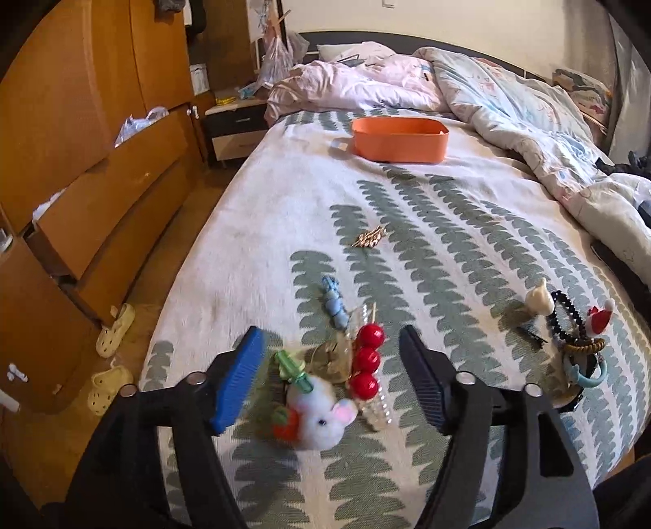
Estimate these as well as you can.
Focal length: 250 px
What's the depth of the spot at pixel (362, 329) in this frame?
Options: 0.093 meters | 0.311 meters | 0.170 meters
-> 0.170 meters
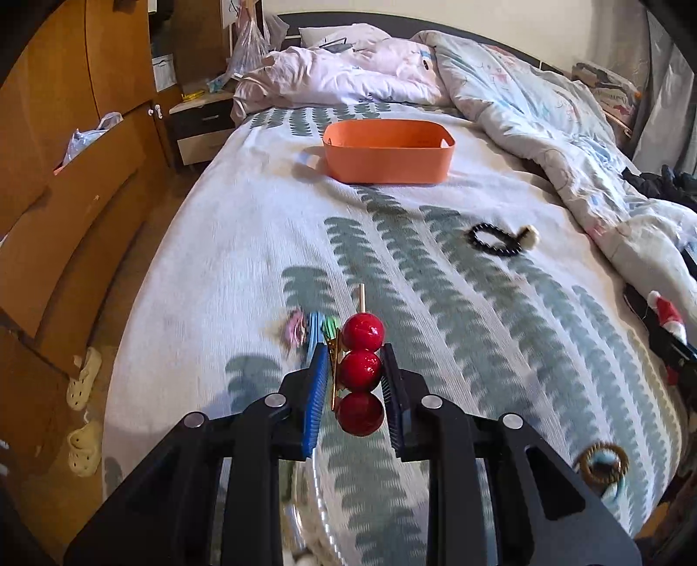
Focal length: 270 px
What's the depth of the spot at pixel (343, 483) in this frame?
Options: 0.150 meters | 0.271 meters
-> 0.150 meters
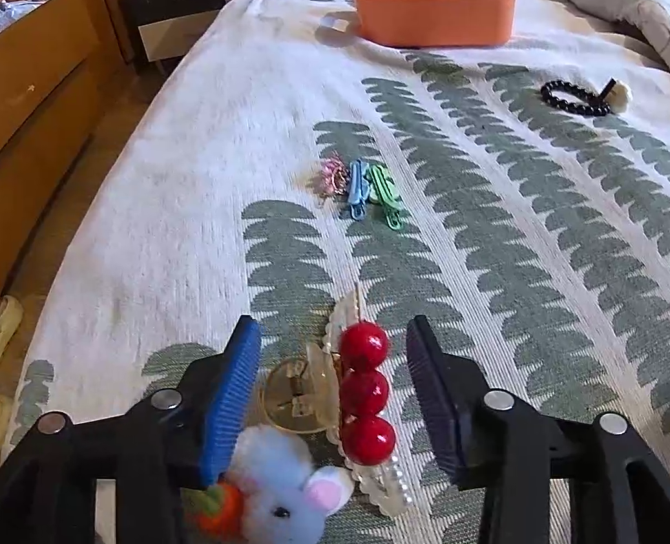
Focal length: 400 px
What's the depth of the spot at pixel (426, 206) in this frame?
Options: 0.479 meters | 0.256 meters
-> 0.256 meters
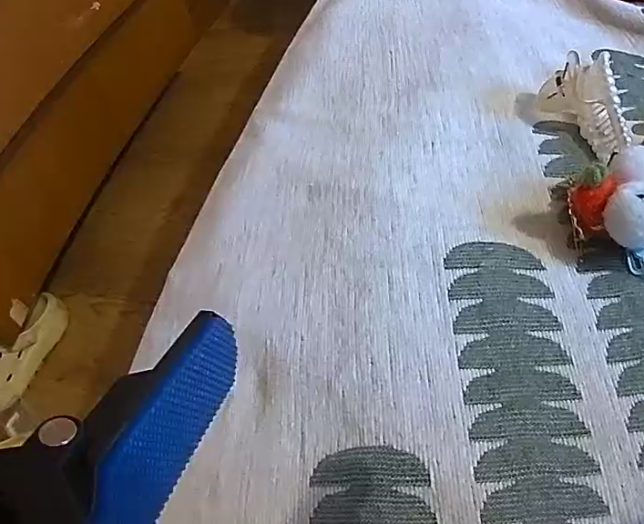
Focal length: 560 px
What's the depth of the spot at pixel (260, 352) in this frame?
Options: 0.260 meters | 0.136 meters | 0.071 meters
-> 0.260 meters
